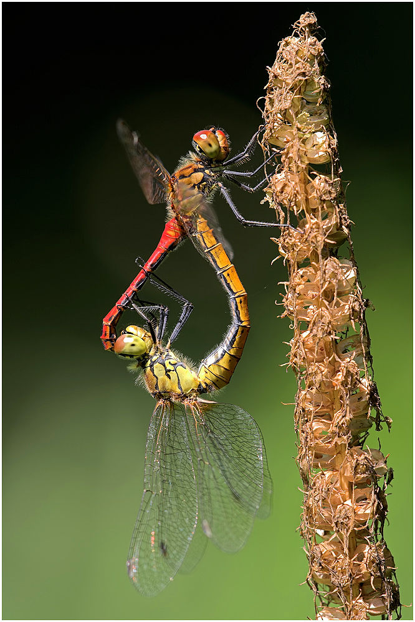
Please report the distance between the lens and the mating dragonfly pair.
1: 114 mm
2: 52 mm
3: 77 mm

1: 114 mm

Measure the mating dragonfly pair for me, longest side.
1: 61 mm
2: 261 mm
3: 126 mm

1: 61 mm

